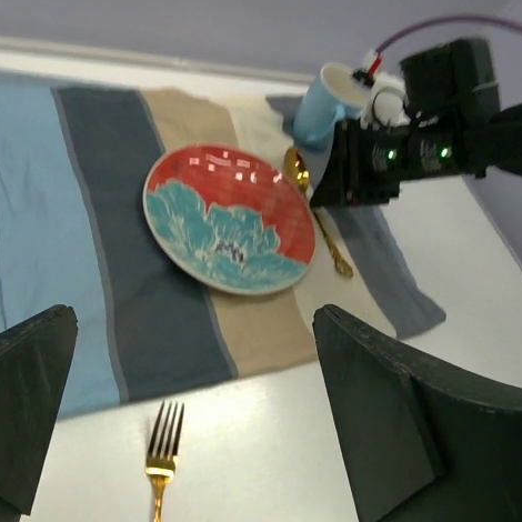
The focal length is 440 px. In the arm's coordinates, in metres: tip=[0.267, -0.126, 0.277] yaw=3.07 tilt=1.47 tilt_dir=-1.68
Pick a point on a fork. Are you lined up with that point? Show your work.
Fork: at (161, 450)
Spot straight below the gripper: (95, 446)
Offset right in the image ~ 0.056 m
Offset up in the image ~ 0.000 m
Image right, in the arm's axes = (cos(yaw), sin(yaw)) = (cos(3.07), sin(3.07)) = (-0.997, 0.072)
Image up, in the arm's axes = (-sin(yaw), cos(yaw)) = (-0.072, -0.997)
Move = offset right * image right + offset up * image up = 0.056 * (-0.997, 0.072) + 0.000 * (-0.072, -0.997) = (-0.056, 0.004) m
Target = tip + move = (0.267, -0.126) + (-0.056, 0.004) = (0.211, -0.122) m
Distance to move = sqrt((-0.056)**2 + 0.004**2) = 0.056 m
Lined up (within 0.02 m)? 0.056 >= 0.02, so no
